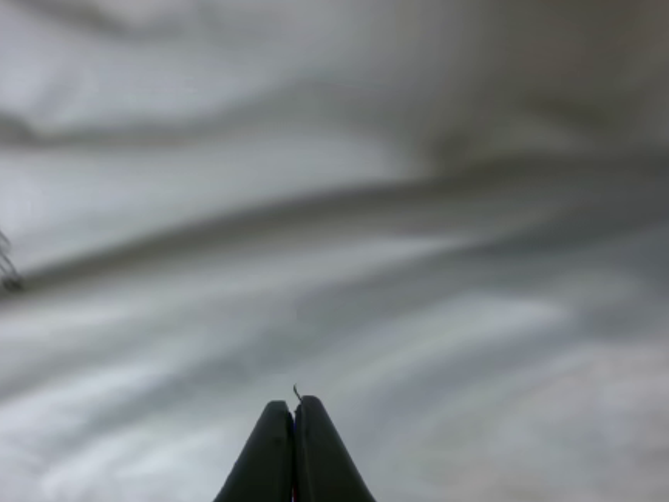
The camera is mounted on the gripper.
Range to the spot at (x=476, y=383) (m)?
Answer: 0.157 m
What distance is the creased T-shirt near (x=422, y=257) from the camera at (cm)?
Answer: 15.3 cm
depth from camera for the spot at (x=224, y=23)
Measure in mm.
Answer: 159 mm
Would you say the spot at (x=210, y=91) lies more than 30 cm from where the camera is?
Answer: No
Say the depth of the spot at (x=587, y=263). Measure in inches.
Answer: 5.5 in
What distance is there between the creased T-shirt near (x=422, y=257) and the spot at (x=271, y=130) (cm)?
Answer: 6.2 cm
